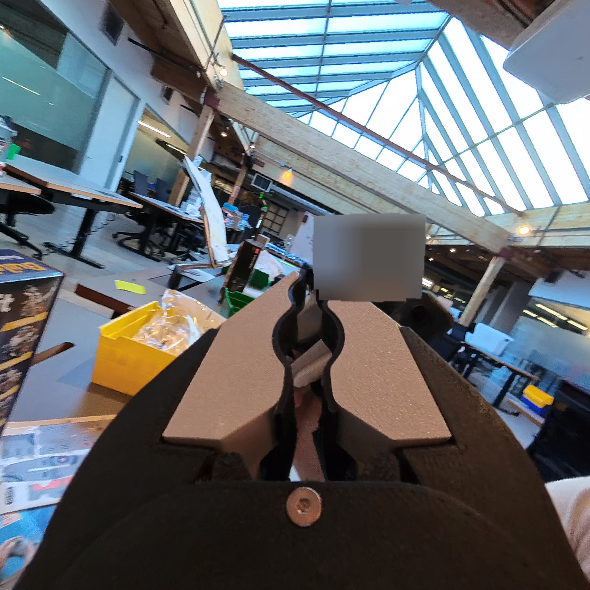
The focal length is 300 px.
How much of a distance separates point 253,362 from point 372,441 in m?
0.037

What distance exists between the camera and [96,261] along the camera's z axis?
10.719 feet

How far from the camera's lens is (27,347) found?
32.2cm

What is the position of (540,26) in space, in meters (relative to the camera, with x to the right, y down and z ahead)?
(1.308, -1.416, 1.516)

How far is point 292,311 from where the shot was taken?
0.339 feet

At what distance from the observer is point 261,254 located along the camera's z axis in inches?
74.79

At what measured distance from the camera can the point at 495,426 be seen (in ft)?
0.207

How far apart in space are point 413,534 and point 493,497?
1.9cm

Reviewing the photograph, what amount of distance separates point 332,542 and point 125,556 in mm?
31

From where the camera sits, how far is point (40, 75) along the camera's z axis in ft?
14.245

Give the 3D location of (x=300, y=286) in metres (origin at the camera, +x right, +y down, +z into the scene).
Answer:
(0.003, -0.003, 0.121)

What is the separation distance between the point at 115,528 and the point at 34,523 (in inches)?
15.01

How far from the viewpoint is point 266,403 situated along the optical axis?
0.236ft

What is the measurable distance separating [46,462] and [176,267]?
865 mm

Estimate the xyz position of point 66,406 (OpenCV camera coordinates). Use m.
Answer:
(-0.326, 0.163, 0.452)

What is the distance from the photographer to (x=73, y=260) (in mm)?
3008

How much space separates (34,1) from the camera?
12.751ft
